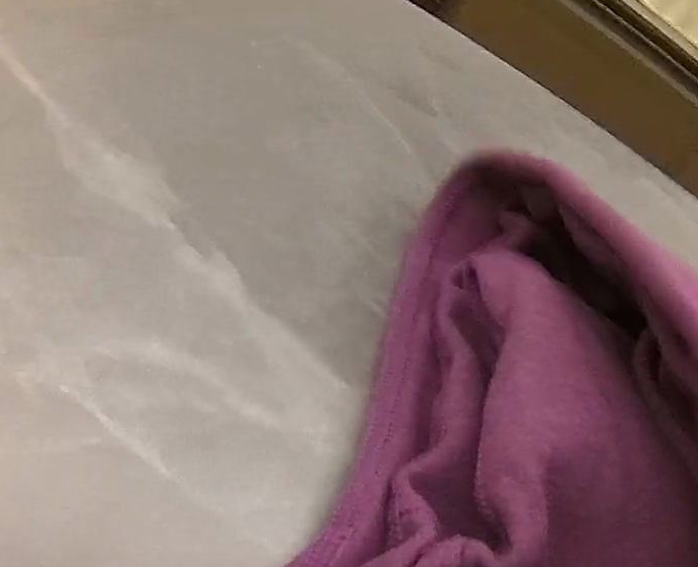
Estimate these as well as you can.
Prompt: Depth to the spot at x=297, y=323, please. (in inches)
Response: approx. 8.5 inches

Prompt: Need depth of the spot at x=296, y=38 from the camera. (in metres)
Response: approx. 0.355 metres

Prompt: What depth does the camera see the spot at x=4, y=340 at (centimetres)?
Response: approx. 16.3 centimetres

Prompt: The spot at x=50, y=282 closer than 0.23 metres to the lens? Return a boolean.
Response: true

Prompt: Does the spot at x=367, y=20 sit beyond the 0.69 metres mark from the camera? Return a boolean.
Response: false

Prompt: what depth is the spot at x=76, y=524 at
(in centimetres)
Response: approx. 14.1 centimetres

